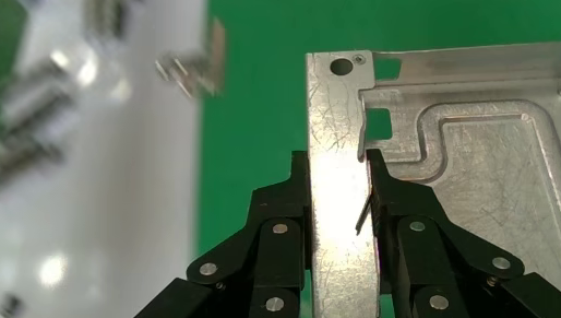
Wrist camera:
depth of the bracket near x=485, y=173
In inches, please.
7.1 in
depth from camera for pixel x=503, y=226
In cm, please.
17.1 cm
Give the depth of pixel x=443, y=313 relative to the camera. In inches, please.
3.6 in
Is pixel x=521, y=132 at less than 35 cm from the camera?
Yes
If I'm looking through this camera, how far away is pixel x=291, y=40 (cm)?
36.9 cm
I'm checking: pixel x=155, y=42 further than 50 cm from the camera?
Yes
